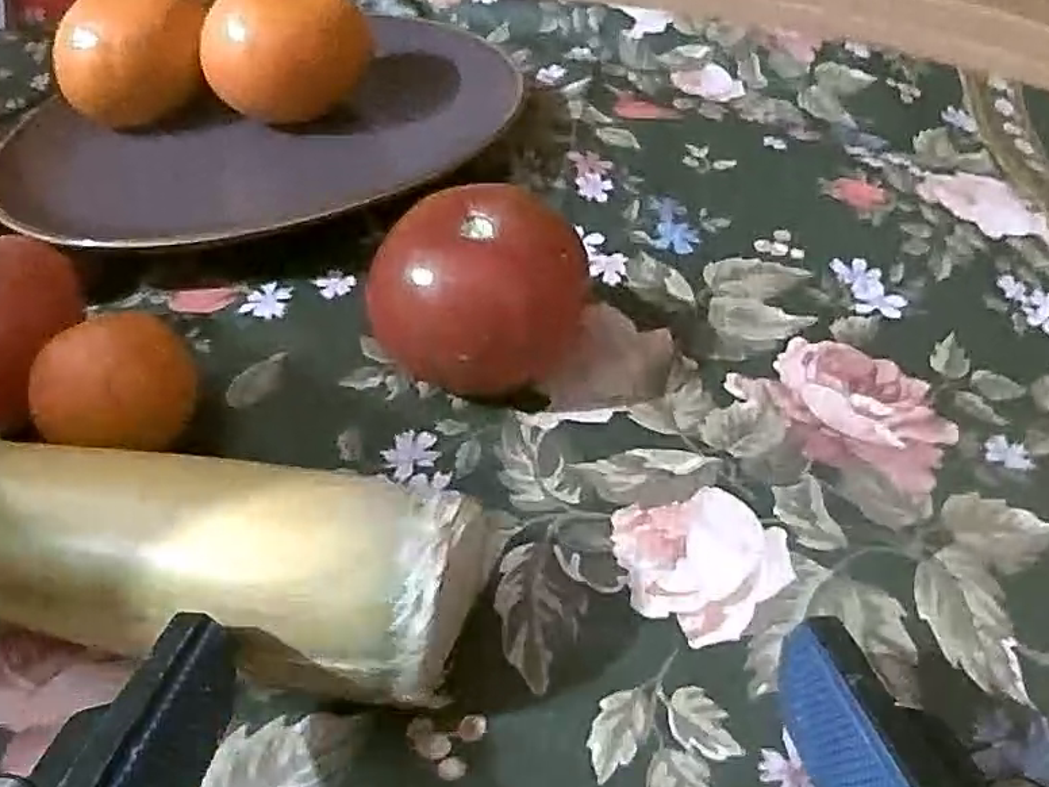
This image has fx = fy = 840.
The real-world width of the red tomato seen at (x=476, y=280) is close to 4.6 centimetres.
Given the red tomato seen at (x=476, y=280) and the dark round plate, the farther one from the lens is the dark round plate.
